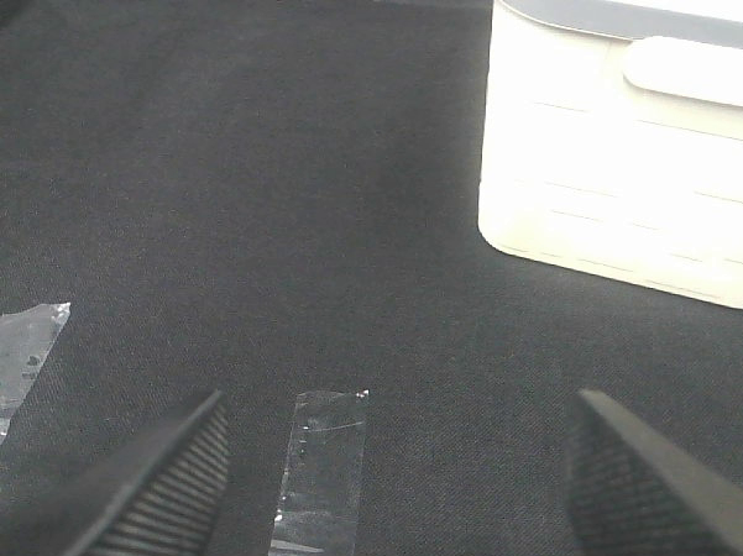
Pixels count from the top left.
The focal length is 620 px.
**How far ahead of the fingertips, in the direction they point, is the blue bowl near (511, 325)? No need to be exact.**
I can't answer that: there isn't a blue bowl in the photo.

